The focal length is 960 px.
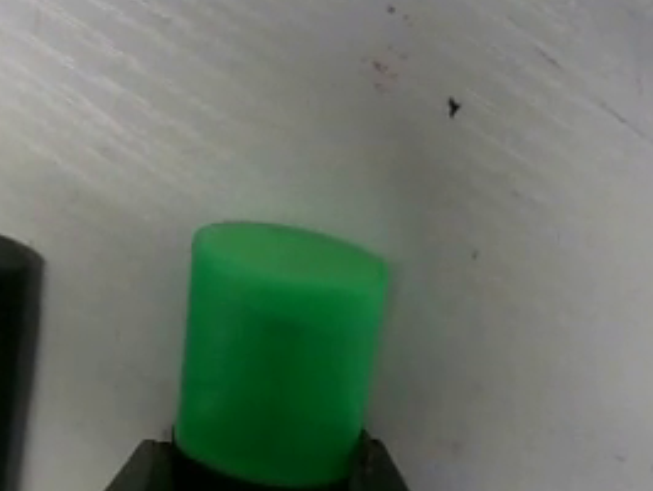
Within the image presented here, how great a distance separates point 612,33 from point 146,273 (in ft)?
0.229

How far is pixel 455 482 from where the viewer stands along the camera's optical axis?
0.147 meters

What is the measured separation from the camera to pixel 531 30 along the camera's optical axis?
120 mm

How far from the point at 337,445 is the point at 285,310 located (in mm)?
23

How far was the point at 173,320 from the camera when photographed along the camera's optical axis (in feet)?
0.463

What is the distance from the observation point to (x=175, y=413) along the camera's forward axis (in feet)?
0.484

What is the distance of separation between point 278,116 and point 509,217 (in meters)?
0.033

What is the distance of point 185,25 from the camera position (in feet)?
0.409

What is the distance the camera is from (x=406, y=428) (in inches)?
5.66

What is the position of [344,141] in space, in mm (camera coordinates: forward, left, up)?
(128, -2, 13)

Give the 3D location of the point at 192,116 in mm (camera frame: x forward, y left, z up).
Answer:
(129, 18, 17)

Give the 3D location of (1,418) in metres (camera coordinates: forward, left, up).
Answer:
(0.143, 0.049, -0.026)

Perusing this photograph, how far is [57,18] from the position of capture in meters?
0.126

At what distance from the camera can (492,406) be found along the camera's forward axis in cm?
14.1

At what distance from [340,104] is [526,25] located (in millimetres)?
25

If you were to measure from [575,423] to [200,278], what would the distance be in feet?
0.195

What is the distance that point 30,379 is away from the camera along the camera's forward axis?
0.147m
